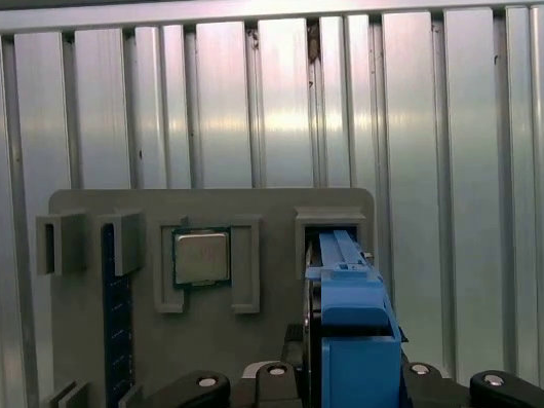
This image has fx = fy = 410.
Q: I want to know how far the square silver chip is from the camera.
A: approx. 24.9 centimeters
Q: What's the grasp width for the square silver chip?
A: approx. 3.2 centimeters
